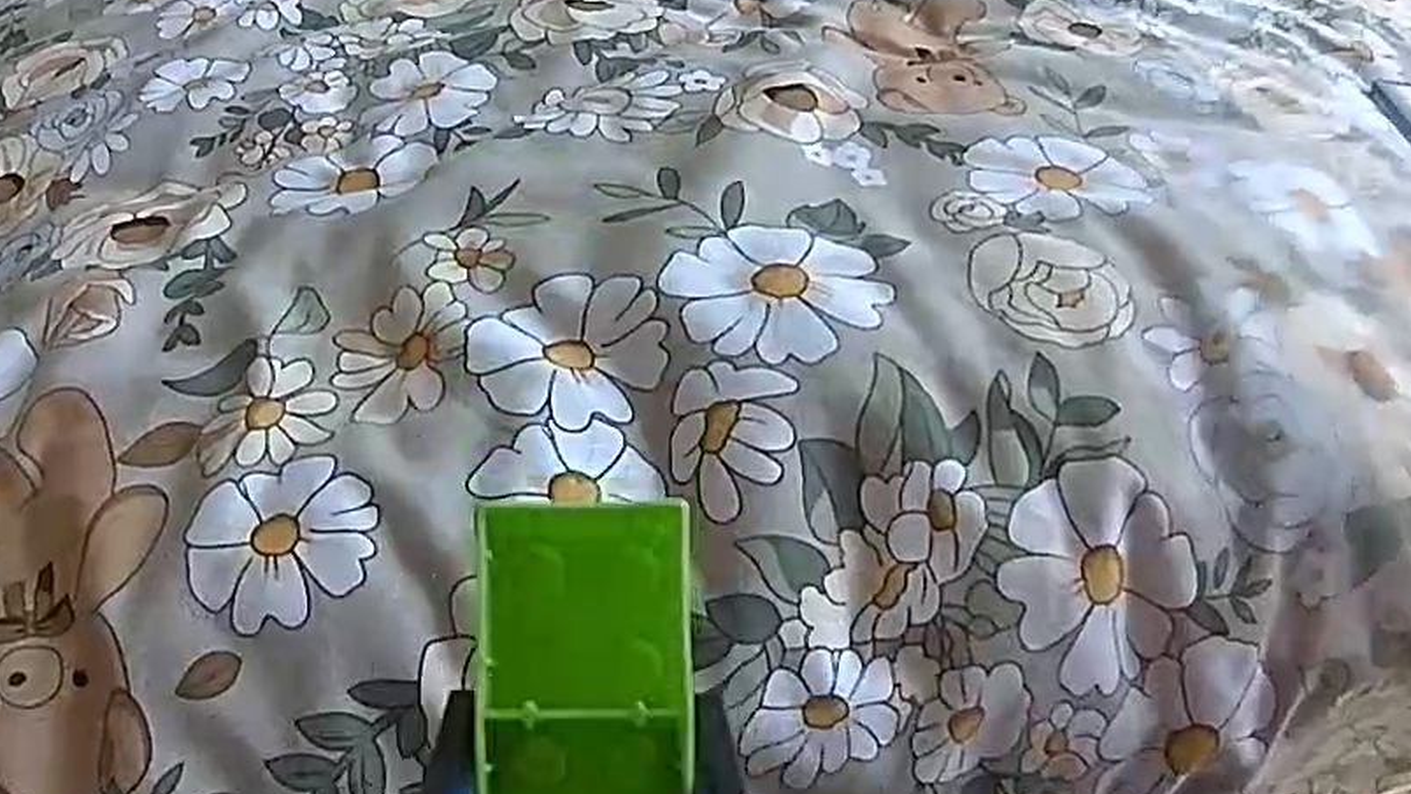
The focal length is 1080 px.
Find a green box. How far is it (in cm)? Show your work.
Pixel: (583, 705)
Edges: (474, 713), (692, 713)
Size in the image = 692 − 474 = 218 px
Actual size ≈ 2.2 cm
Depth = focal length × actual size / size in the image = 1080 × 2.2 / 218 = 10.9 cm
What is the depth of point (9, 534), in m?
0.34
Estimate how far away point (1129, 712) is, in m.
0.32
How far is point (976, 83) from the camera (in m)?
0.49
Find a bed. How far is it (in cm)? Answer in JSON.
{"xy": [406, 141], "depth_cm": 49.0}
